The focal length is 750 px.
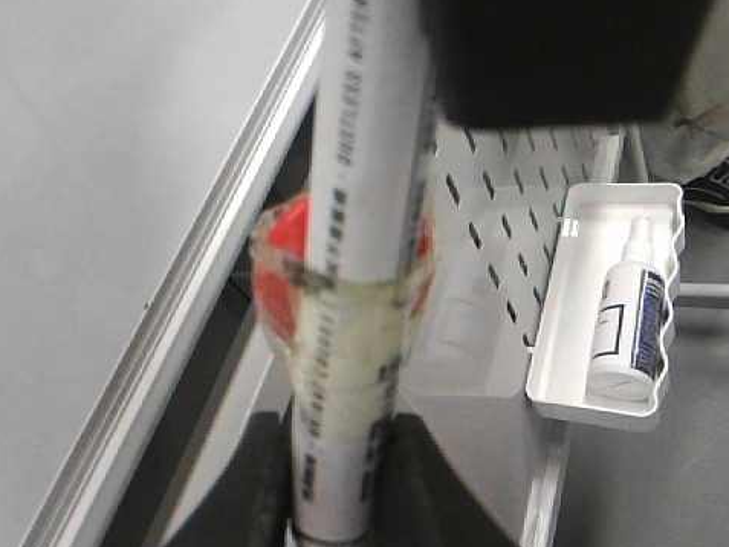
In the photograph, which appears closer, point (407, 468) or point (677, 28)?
point (677, 28)

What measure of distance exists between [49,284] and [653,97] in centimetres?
14.7

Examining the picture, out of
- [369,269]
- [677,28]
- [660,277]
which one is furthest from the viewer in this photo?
[660,277]

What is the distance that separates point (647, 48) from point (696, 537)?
94.7 centimetres

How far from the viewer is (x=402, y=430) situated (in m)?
0.105

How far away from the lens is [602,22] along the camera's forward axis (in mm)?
67

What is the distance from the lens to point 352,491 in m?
0.108

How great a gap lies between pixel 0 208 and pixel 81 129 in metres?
0.030

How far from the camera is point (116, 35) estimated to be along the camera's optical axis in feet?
0.636

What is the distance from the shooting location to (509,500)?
1.697 feet

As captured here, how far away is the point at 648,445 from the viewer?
971mm

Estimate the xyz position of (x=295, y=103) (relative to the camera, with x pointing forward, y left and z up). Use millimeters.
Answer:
(260, 24, 59)

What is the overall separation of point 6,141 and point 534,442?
18.64 inches

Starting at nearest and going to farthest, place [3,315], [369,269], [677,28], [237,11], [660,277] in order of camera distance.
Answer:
[677,28] → [369,269] → [3,315] → [237,11] → [660,277]

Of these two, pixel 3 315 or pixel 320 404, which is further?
pixel 3 315

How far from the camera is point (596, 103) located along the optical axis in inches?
2.90

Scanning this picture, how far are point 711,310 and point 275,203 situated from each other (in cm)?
94.2

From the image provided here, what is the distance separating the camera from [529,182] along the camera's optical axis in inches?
21.63

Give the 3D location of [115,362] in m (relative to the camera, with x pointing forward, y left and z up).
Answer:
(0.195, 0.065, -0.023)

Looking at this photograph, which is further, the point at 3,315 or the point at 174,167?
the point at 174,167

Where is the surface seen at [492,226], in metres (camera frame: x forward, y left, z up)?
(0.482, -0.082, 0.030)

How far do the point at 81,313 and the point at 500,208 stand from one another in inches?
13.78

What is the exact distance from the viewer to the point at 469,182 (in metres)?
0.442
